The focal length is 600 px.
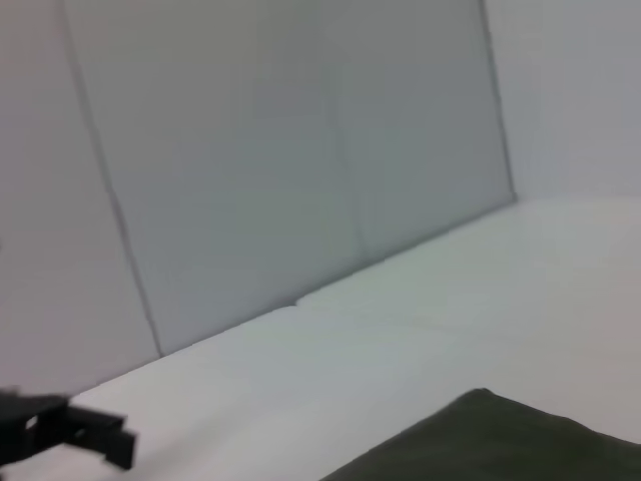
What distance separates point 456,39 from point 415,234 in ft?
1.237

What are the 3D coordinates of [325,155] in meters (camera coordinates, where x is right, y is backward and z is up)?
(-0.002, -0.999, 0.142)

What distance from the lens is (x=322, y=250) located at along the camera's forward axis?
100.7 cm

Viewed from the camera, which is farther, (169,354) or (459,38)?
(459,38)

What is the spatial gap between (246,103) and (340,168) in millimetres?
195

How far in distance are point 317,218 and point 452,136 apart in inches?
13.48

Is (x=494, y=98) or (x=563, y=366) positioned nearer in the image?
(x=563, y=366)

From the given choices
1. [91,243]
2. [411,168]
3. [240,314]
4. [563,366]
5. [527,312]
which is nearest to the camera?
[563,366]

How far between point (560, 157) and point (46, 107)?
0.886 meters

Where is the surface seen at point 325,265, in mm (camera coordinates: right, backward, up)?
(-2, -1012, -39)

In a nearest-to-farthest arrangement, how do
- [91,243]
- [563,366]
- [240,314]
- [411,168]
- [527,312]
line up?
[563,366], [527,312], [91,243], [240,314], [411,168]

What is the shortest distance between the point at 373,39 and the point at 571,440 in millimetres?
822

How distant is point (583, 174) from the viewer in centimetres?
113.5

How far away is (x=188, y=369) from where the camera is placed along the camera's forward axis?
77.7 centimetres

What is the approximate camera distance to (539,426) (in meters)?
0.382

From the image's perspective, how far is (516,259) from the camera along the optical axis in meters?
0.877

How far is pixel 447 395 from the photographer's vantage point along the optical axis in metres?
0.518

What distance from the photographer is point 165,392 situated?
717mm

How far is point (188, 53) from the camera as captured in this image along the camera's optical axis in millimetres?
862

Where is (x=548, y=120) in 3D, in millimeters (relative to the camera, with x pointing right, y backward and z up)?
(419, -1153, 229)

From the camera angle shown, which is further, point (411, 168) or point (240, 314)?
point (411, 168)

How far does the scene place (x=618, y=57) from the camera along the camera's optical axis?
1.016m

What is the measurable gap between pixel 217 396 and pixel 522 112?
0.840m
